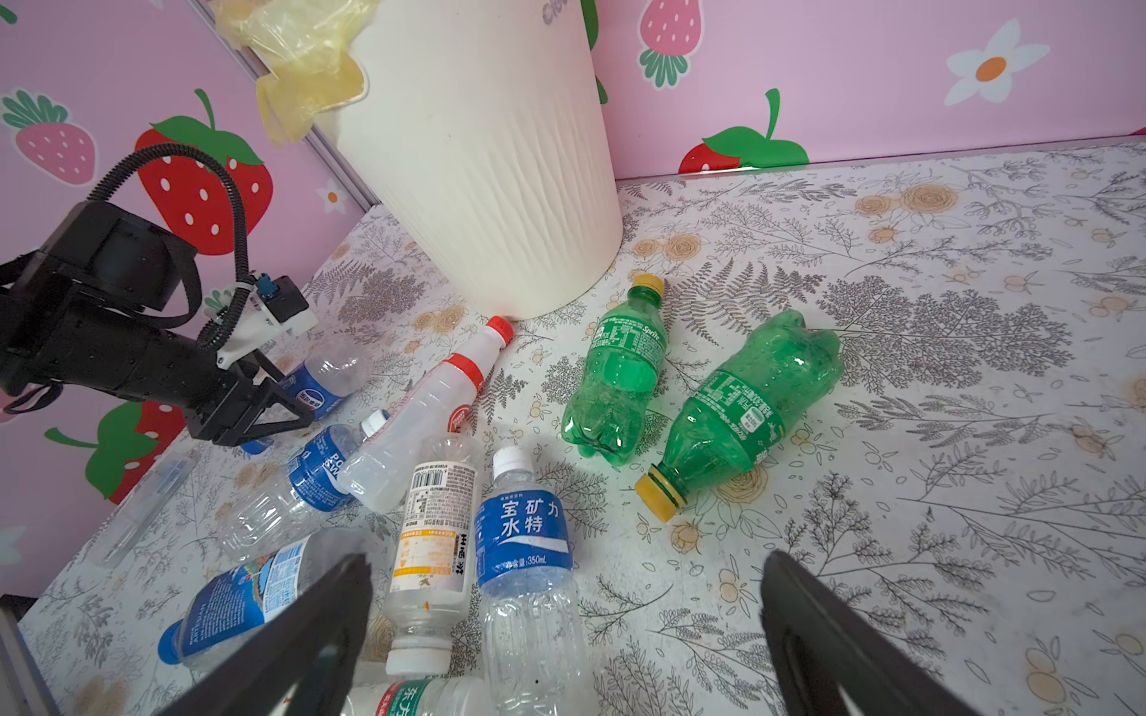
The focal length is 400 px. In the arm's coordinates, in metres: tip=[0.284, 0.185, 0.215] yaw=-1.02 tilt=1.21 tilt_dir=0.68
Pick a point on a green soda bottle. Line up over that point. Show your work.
Green soda bottle: at (785, 369)
Going straight down, the gripper lands at: (675, 666)
Error right in the image ≈ 0.105 m
Error up in the image ≈ 0.136 m
Image right, in the arm's axes = (cos(yaw), sin(yaw)) = (cos(-1.02), sin(-1.02)) = (0.523, -0.852)
Image up, in the arm's axes = (-sin(yaw), cos(yaw)) = (0.852, 0.523)
Move = error right × image right + error up × image up = 0.105 × (0.523, -0.852) + 0.136 × (0.852, 0.523) = (0.171, -0.018) m
Target = tip + move = (0.284, 0.185) + (0.171, -0.018) = (0.455, 0.167) m
Distance to move = √(0.171² + (-0.018)²) = 0.172 m
Lined up to begin with (within 0.02 m)? 0.172 ≥ 0.02, so no
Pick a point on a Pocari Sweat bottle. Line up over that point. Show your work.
Pocari Sweat bottle: at (535, 639)
Going straight down, the gripper lands at: (675, 666)
Error right in the image ≈ -0.068 m
Error up in the image ≈ 0.009 m
Image right, in the arm's axes = (cos(yaw), sin(yaw)) = (cos(-1.02), sin(-1.02)) = (0.523, -0.852)
Image up, in the arm's axes = (-sin(yaw), cos(yaw)) = (0.852, 0.523)
Move = error right × image right + error up × image up = -0.068 × (0.523, -0.852) + 0.009 × (0.852, 0.523) = (-0.028, 0.063) m
Target = tip + move = (0.284, 0.185) + (-0.028, 0.063) = (0.256, 0.248) m
Distance to move = √((-0.028)² + 0.063²) = 0.069 m
Lined up to begin with (within 0.02 m)? 0.069 ≥ 0.02, so no
